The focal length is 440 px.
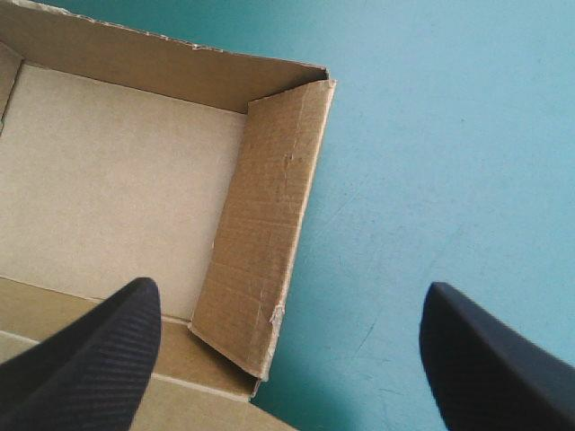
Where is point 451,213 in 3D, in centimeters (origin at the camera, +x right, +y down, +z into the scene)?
(13.2, 1.5, 35.8)

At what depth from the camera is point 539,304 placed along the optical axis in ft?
1.135

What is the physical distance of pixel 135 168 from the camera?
1.192ft

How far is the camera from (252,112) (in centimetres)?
34.8

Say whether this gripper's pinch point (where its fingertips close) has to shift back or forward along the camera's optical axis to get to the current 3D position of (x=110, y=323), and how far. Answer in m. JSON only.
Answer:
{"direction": "back", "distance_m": 0.030}

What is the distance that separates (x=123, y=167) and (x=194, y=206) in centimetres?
6.7

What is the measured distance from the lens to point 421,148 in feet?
1.206

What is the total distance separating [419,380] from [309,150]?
0.201m

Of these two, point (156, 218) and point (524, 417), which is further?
point (156, 218)

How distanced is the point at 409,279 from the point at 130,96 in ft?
0.891

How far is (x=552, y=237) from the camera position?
355 mm

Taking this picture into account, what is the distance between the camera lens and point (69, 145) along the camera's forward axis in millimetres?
364

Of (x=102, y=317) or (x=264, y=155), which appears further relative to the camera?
(x=264, y=155)

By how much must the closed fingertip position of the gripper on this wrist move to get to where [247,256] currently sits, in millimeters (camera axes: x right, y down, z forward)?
(-27, 9, 172)

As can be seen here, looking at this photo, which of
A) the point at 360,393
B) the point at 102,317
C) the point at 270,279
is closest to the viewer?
the point at 102,317

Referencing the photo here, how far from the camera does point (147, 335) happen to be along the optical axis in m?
0.112

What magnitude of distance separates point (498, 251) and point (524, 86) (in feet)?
0.465

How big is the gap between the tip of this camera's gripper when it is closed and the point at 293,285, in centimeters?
23.1

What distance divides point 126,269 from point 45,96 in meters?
0.159

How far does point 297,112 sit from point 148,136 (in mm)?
147

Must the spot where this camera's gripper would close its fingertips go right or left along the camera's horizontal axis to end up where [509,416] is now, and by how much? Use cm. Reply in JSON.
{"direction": "right", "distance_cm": 3.8}

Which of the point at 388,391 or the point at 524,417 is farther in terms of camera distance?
the point at 388,391

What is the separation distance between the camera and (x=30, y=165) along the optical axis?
360 mm

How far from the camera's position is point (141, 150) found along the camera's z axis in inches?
14.40

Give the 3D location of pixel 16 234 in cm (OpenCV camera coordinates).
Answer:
(-21.1, 3.1, 35.0)

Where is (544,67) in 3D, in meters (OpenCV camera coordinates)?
(0.218, -0.107, 0.379)

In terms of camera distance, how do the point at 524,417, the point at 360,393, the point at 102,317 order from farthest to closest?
1. the point at 360,393
2. the point at 102,317
3. the point at 524,417
